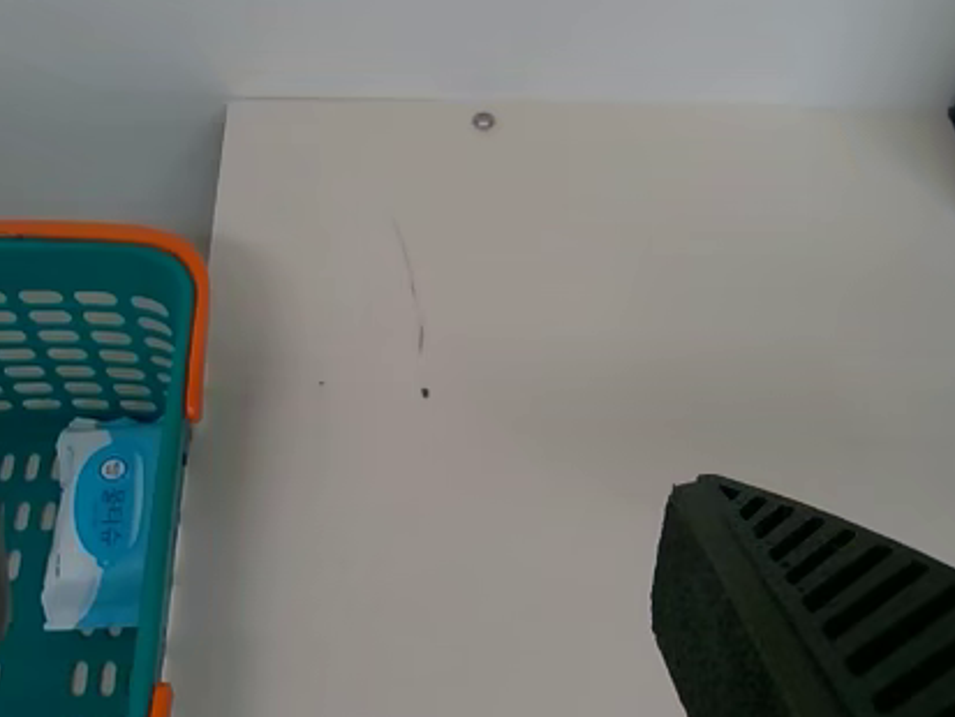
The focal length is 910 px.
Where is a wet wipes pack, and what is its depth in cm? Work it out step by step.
Position in the image: (107, 459)
Edges: (89, 627), (111, 425)
Apparent size = sqrt((111 - 89)**2 + (627 - 425)**2) = 203 px
Real size ~ 13.1 cm
Distance = focal length * real size / apparent size = 910 * 13.1 / 203 = 58.7 cm
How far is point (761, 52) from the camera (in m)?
0.567
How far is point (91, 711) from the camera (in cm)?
54.8
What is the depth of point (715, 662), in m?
0.096
